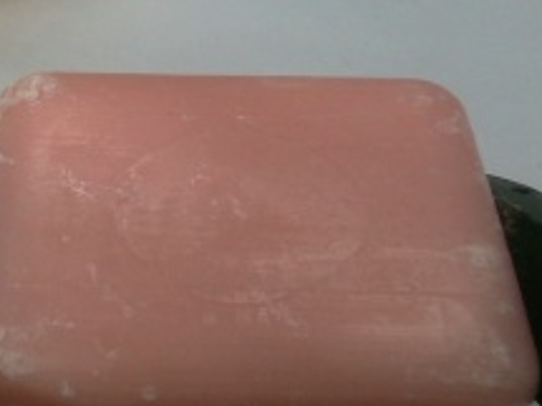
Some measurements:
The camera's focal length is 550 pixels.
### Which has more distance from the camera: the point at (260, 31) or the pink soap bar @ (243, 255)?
The point at (260, 31).

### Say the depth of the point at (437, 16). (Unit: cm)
15.7 cm.

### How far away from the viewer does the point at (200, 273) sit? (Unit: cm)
6.9 cm.

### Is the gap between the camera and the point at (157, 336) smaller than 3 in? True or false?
True.

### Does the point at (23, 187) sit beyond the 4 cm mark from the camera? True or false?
True.

